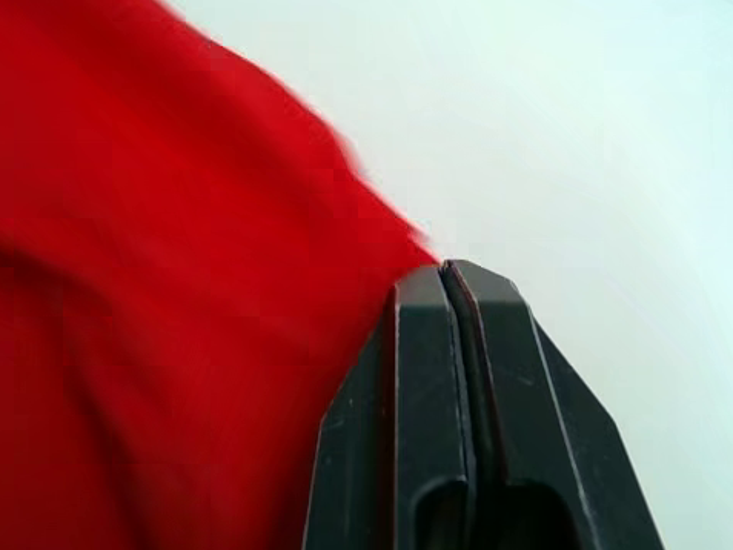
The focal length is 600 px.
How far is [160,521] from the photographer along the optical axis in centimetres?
7.2

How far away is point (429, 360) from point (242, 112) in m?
0.061

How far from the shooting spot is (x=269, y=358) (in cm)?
8.5

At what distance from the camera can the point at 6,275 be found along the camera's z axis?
8.3 centimetres

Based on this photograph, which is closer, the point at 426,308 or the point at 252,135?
the point at 426,308

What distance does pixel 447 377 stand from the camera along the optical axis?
64 millimetres

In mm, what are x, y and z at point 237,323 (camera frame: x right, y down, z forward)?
(-18, 7, 87)

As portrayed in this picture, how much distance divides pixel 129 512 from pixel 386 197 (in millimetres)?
61

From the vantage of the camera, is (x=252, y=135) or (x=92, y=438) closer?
(x=92, y=438)

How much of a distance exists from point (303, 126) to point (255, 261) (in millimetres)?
28

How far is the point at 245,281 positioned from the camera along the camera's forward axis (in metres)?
0.091

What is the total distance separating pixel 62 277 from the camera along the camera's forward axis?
0.084 m

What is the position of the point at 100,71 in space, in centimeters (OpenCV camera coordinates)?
(-4.7, -3.6, 10.8)

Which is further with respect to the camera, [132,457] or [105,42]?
[105,42]

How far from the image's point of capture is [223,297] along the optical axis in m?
0.088

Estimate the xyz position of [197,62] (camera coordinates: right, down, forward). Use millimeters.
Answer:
(-31, -39, 109)

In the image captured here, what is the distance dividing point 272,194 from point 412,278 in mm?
30

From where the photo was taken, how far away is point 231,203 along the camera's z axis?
9.9 centimetres

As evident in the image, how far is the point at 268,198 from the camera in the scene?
0.101 meters

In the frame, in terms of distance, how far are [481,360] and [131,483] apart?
43mm
